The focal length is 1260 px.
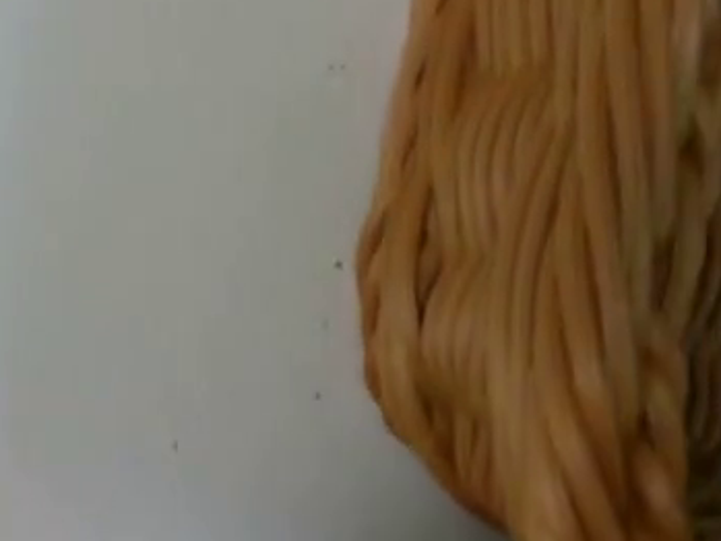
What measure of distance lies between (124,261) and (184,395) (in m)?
0.018

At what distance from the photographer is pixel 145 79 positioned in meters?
0.151

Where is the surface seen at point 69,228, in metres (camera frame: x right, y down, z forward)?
(-0.034, -0.005, 0.145)

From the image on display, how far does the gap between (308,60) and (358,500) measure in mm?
57

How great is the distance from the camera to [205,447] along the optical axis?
0.154 meters

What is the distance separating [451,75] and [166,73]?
0.034m

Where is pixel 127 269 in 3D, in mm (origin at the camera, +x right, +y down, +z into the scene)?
(-28, 0, 149)

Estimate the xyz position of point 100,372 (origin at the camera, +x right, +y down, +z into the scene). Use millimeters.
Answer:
(-31, 12, 147)

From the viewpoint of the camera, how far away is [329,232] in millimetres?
162

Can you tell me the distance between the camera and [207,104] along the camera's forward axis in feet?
0.510

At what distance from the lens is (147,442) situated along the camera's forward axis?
15.0 centimetres

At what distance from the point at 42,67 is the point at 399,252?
47 mm

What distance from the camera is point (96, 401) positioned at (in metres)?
0.146

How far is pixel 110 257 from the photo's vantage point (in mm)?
148

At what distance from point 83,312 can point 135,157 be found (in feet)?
0.065

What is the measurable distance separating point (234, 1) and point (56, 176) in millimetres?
32

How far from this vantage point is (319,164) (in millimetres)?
162

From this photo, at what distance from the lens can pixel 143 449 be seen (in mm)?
150
